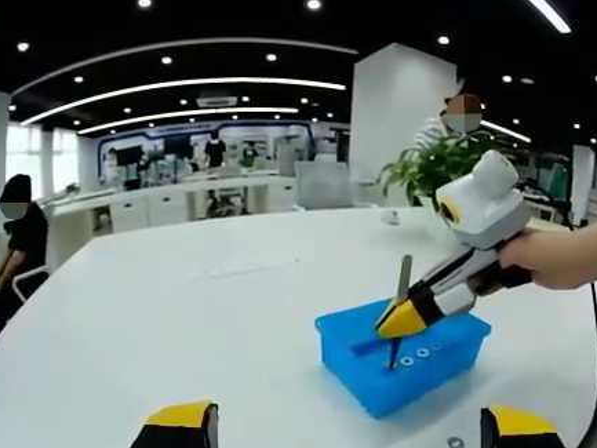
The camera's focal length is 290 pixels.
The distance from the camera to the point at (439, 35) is 2.64 m.
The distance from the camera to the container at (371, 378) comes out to 0.21 m.
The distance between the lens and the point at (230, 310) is 0.43 m.
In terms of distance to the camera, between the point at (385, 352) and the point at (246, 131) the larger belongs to the point at (246, 131).
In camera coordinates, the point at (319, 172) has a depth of 2.41 m.
